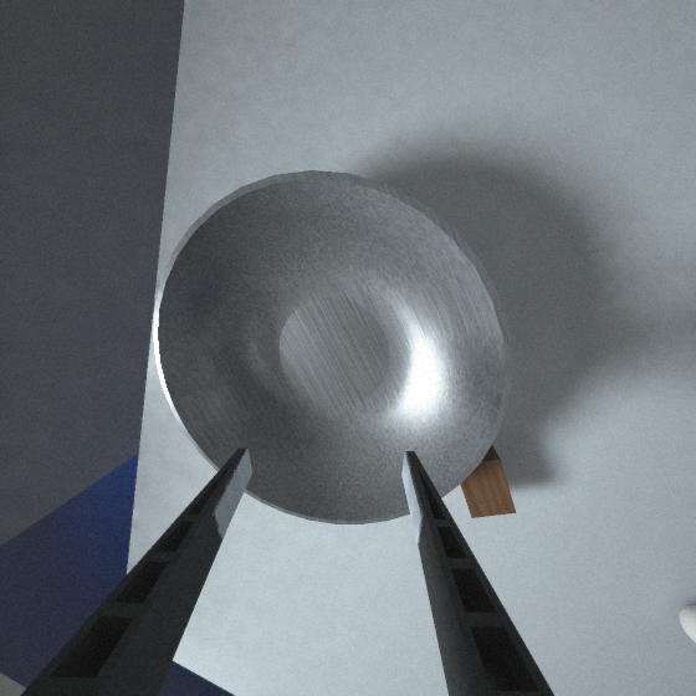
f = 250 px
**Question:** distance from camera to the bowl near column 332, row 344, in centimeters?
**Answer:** It's roughly 17.2 centimeters from the lens.

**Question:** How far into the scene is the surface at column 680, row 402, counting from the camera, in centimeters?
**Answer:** Roughly 14.4 centimeters.

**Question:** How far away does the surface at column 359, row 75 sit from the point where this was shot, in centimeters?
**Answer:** Estimated at 13.3 centimeters.

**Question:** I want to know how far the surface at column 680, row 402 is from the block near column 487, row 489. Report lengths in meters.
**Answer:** The distance is about 0.119 meters.

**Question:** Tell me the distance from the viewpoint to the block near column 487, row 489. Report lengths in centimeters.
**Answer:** I'd say 15.6 centimeters.

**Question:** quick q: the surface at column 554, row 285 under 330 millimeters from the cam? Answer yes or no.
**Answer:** Yes.

